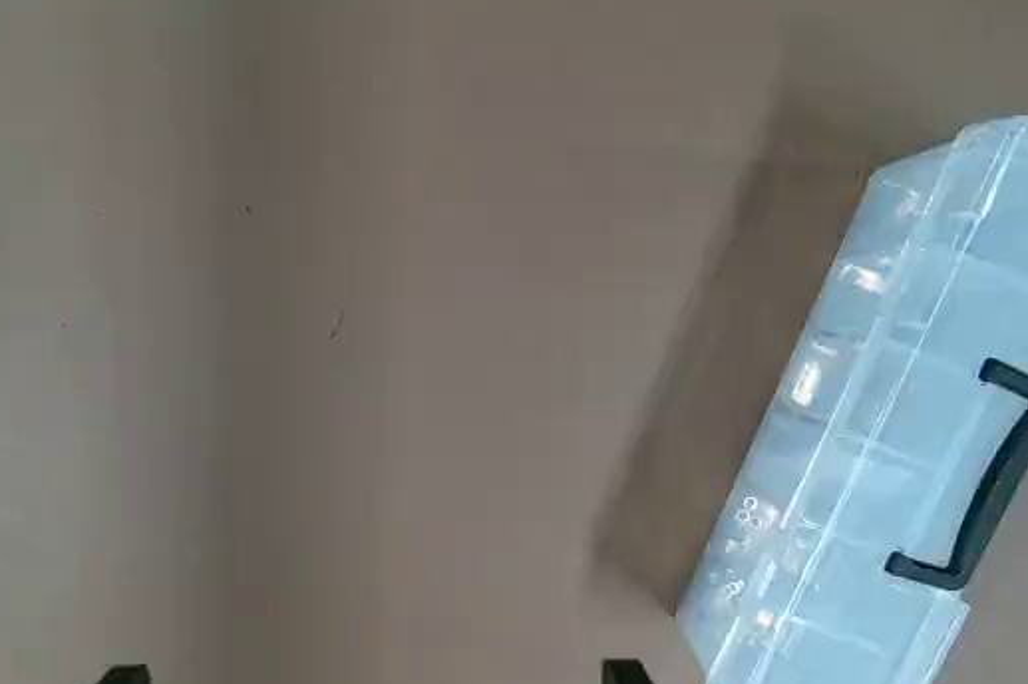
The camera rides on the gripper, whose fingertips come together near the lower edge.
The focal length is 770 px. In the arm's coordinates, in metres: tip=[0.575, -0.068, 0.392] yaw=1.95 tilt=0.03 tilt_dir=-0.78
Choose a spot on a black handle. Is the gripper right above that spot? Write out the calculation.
Black handle: at (1013, 458)
Spot straight below the gripper: (433, 402)
Offset right in the picture ~ 0.322 m
Offset up in the picture ~ -0.015 m
Picture right, in the arm's axes = (cos(yaw), sin(yaw)) = (cos(1.95), sin(1.95)) = (-0.370, 0.929)
Picture up, in the arm's axes = (-sin(yaw), cos(yaw)) = (-0.929, -0.370)
Move = offset right * picture right + offset up * picture up = 0.322 * (-0.370, 0.929) + (-0.015) * (-0.929, -0.370) = (-0.105, 0.305) m
Target = tip + move = (0.575, -0.068) + (-0.105, 0.305) = (0.470, 0.237) m
Length of the move = sqrt((-0.105)**2 + 0.305**2) = 0.323 m
Lined up (within 0.02 m)? 0.323 >= 0.02, so no
